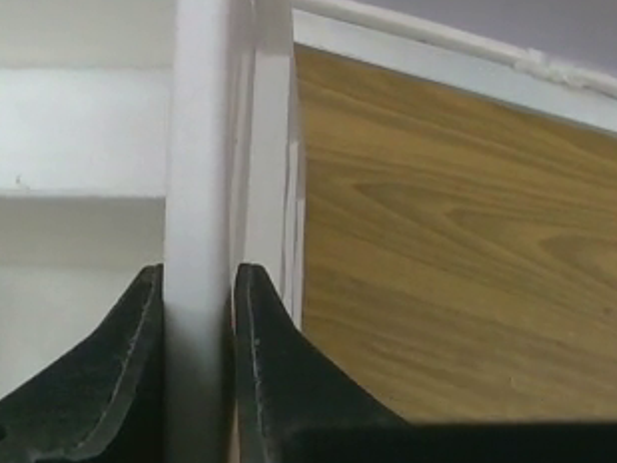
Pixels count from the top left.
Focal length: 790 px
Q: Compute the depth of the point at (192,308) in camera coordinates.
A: 4.6 in
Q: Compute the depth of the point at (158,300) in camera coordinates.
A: 4.8 in
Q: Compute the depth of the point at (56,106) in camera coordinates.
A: 8.8 in
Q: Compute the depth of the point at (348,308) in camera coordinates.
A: 14.7 in
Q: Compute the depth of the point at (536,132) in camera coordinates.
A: 15.7 in
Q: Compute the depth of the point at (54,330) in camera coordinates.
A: 8.1 in
